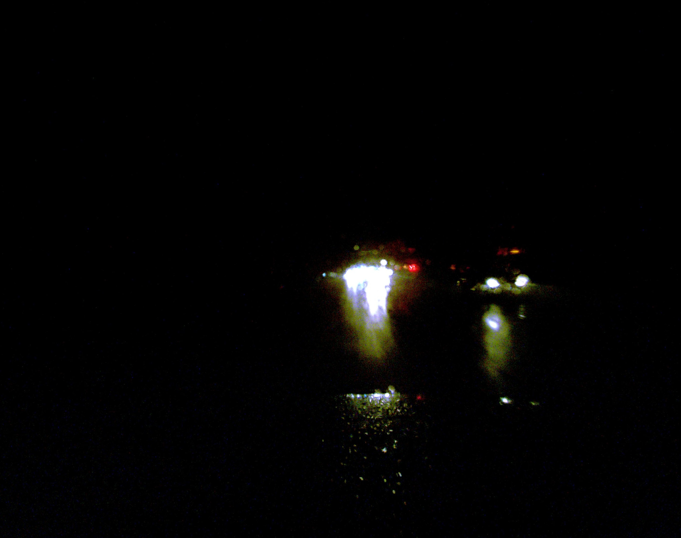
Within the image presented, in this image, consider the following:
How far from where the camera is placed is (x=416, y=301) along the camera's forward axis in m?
11.7

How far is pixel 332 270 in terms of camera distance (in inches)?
3077

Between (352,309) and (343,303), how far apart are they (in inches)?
90.6

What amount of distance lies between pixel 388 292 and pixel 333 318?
29.4ft

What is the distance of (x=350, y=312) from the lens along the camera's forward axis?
30.0 ft

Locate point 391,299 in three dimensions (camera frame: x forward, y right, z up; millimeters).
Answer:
(12584, 2618, -1474)

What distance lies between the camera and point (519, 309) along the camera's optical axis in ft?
29.2

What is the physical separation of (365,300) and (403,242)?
154 ft

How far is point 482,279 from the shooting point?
12.6m

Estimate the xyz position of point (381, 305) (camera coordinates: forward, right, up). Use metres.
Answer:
(10.58, 1.74, -1.52)

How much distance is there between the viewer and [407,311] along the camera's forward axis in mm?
9053

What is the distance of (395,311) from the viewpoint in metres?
9.17

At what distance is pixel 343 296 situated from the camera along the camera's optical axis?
45.4 feet

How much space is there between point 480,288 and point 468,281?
0.68 m

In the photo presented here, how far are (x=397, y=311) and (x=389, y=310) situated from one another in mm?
328

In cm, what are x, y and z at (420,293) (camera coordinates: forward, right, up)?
(1530, 501, -140)

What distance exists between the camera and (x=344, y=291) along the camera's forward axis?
1845 cm
